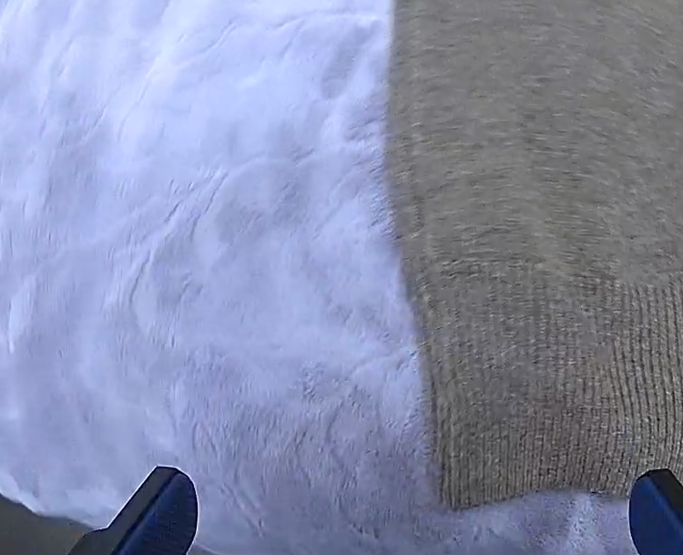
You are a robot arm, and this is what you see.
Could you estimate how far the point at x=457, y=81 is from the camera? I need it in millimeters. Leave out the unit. 202
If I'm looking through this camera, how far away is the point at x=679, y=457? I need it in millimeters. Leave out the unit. 171
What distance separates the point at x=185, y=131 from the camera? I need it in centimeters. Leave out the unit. 21.7
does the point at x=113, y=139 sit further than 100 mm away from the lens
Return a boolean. True
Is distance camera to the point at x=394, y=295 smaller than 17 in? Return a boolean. True
